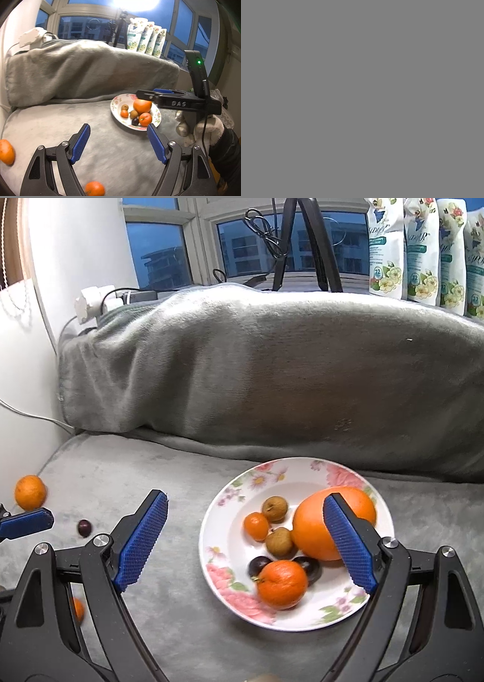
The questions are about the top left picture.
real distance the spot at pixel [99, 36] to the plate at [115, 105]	925 mm
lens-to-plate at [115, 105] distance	308 mm
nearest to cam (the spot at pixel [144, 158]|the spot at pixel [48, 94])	the spot at pixel [144, 158]
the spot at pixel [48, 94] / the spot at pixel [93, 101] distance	171 mm
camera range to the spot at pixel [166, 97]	115 mm
